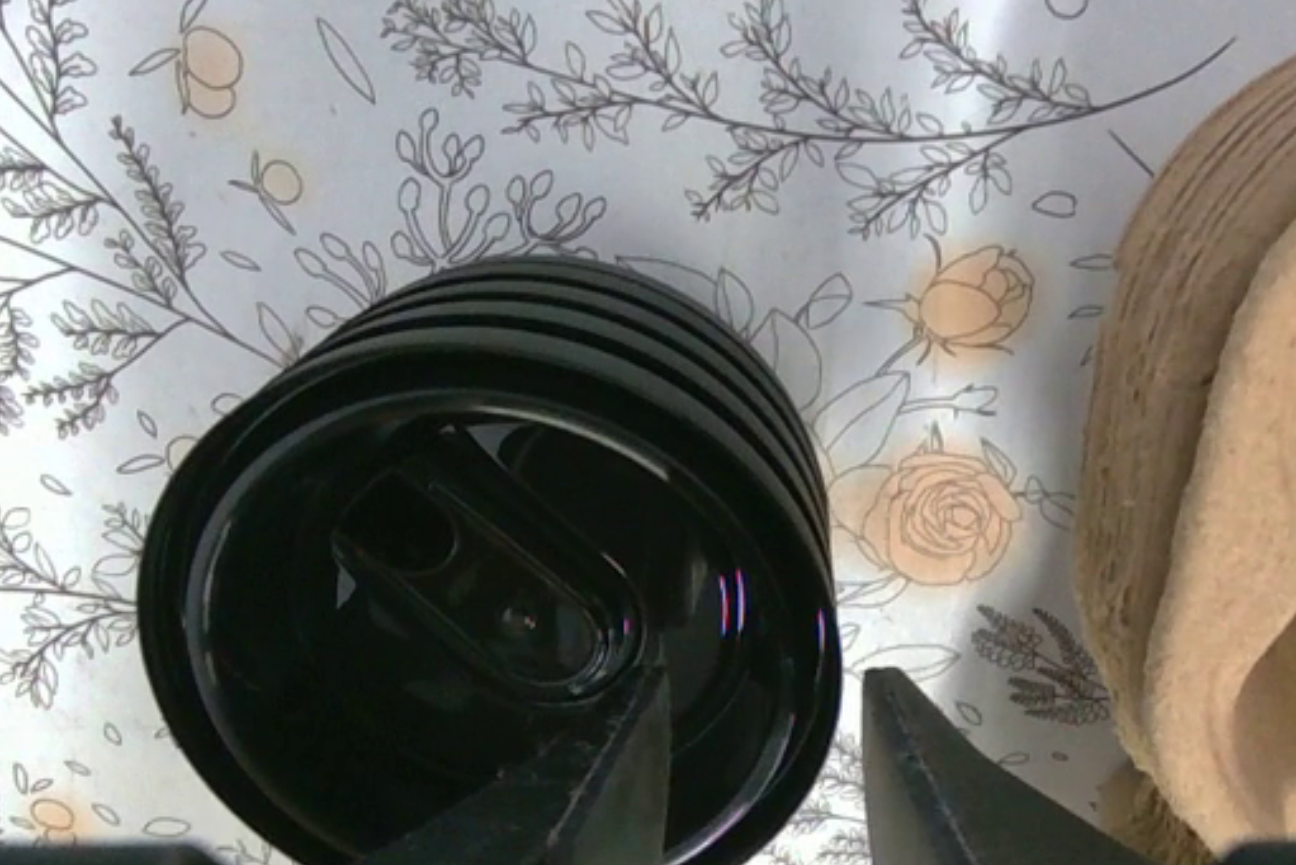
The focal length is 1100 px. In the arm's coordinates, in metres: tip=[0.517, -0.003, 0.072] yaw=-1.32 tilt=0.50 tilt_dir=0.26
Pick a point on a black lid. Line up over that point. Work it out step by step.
Black lid: pixel (500, 508)
Going straight down, the gripper lands at: (770, 676)
Offset right in the image: about -0.034 m
Offset up in the image: about 0.025 m
Image right, in the arm's axes = (cos(yaw), sin(yaw)) = (cos(-1.32), sin(-1.32)) = (0.248, -0.969)
Image up, in the arm's axes = (-sin(yaw), cos(yaw)) = (0.969, 0.248)
Move = offset right * image right + offset up * image up = -0.034 * (0.248, -0.969) + 0.025 * (0.969, 0.248) = (0.016, 0.039) m
Target = tip + move = (0.517, -0.003) + (0.016, 0.039) = (0.533, 0.036) m
Distance to move = sqrt(0.016^2 + 0.039^2) = 0.042 m
Already lined up (within 0.02 m)? 0.042 >= 0.02, so no
